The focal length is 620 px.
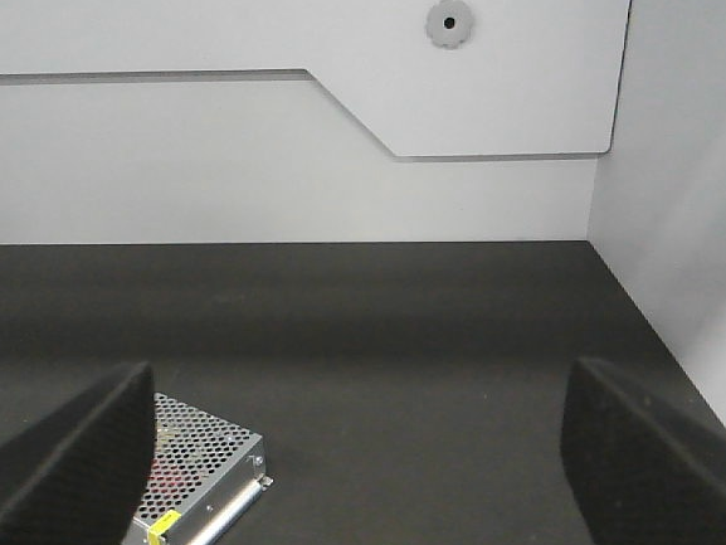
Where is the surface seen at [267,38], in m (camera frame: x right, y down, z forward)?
(-0.112, -0.275, 0.722)

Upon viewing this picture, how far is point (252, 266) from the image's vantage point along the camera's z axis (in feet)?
2.653

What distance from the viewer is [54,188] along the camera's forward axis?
2.800 feet

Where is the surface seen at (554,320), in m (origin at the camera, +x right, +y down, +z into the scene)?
(0.204, 0.051, 0.670)

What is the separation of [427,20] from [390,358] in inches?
15.19

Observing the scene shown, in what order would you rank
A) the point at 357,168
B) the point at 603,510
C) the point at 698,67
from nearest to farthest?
the point at 603,510 → the point at 698,67 → the point at 357,168

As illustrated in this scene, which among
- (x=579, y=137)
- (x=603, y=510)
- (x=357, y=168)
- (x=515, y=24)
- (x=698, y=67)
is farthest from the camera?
(x=357, y=168)

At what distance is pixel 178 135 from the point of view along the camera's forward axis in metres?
0.811

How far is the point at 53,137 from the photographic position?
0.820 metres

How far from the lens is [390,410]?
1.783 ft

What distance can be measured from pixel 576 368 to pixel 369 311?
58.6 centimetres

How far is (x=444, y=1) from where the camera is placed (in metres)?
0.693

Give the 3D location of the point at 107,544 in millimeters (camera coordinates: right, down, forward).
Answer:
(-40, 42, 100)

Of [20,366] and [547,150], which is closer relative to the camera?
[20,366]

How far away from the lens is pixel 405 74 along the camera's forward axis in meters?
0.735

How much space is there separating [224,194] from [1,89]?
305 mm

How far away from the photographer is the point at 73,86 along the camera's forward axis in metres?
0.786

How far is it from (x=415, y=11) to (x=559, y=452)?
49.3cm

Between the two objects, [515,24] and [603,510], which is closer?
[603,510]

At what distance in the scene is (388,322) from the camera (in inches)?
26.66

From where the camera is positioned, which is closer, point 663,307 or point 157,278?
point 663,307

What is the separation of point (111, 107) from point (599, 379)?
81.4 centimetres

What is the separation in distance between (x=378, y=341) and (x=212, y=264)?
0.940 feet
